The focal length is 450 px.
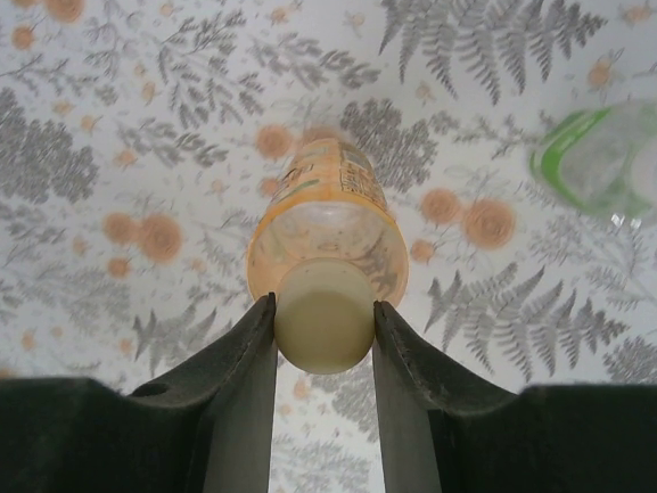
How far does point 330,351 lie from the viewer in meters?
0.132

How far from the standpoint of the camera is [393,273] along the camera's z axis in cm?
16.9

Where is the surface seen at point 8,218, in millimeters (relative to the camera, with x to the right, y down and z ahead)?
(-320, -28, 446)

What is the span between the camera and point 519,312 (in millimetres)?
366

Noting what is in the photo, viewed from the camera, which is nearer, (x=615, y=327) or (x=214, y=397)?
(x=214, y=397)

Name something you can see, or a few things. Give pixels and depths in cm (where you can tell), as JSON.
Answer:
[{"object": "pale yellowish round plastic cap", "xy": [321, 329], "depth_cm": 13.0}, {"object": "amber-yellow plastic bottle", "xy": [326, 223], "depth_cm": 15.8}, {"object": "green-and-white band", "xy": [604, 161]}]

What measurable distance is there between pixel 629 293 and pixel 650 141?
0.639 ft

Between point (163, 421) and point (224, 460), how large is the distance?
0.093 feet

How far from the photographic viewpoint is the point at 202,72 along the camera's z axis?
0.377 metres

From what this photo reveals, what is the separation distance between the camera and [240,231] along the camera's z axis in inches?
15.75

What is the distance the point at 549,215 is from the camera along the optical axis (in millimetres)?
346

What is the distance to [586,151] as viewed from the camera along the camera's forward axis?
9.23 inches

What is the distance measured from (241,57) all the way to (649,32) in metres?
0.300

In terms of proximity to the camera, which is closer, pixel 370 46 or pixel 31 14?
pixel 370 46

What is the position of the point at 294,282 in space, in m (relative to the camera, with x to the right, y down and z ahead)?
(-0.010, 0.011, 0.134)

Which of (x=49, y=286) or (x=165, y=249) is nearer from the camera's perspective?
(x=165, y=249)

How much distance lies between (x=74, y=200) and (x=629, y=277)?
1.603 ft

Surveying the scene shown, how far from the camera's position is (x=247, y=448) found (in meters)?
0.089
